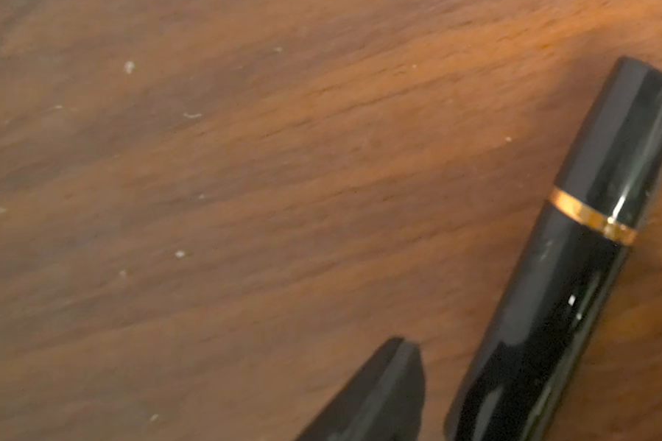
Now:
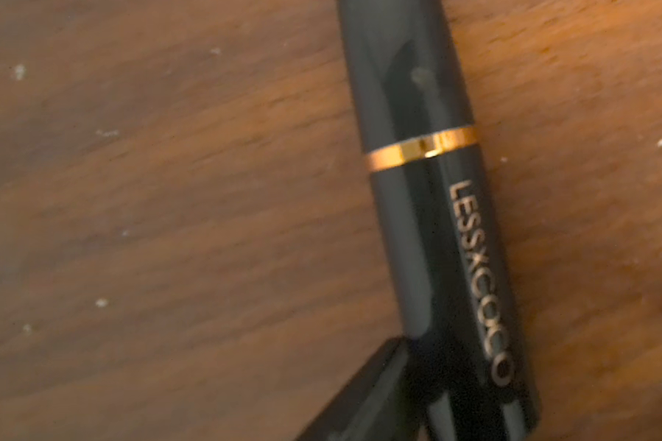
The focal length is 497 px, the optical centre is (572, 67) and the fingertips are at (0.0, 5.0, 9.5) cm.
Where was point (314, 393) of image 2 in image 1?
[344, 335]
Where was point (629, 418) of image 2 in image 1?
[612, 369]
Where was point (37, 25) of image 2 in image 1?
[144, 30]
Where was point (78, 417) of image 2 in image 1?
[157, 348]
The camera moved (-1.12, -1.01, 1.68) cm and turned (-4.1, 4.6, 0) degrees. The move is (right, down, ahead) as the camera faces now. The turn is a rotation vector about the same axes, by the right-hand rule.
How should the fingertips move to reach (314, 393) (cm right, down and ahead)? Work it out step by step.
Match in image 1: (344, 335)
Lens distortion: small
Corrected for the turn = (344, 335) rotated by (4.1, -4.6, 0) degrees = (303, 300)
Parallax in y = 300 − 393 = -93 px
Pixels from centre = 300 − 67 = 233 px
Depth = (focal length × move down − pixels from centre × move ahead) ÷ parallax = (497 × (-1.01) − 233 × 1.68) ÷ (-93) = (-501.97 − 391.44) ÷ (-93) = -893.41 ÷ (-93) = 9.6 cm
Right of the camera ≈ -5.0 cm
Down from the camera ≈ 5.9 cm
From the fingertips = (right, down, depth) − fingertips = (-5.0, 5.9, 9.6) − (0.0, 5.0, 9.5) = (-5.0, 0.9, 0.1) cm
Would the fingertips close on that exact spot? no
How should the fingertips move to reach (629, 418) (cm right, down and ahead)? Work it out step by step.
Match in image 1: (612, 369)
Lens distortion: small
Corrected for the turn = (612, 369) rotated by (4.1, -4.6, 0) degrees = (571, 321)
Parallax in y = 321 − 418 = -97 px
Pixels from centre = 321 − 67 = 254 px
Depth = (focal length × move down − pixels from centre × move ahead) ÷ parallax = (497 × (-1.01) − 254 × 1.68) ÷ (-97) = (-501.97 − 426.72) ÷ (-97) = -928.69 ÷ (-97) = 9.6 cm
Right of the camera ≈ 1.1 cm
Down from the camera ≈ 6.3 cm
From the fingertips = (right, down, depth) − fingertips = (1.1, 6.3, 9.6) − (0.0, 5.0, 9.5) = (1.1, 1.3, 0.1) cm
Would the fingertips close on that exact spot? maybe
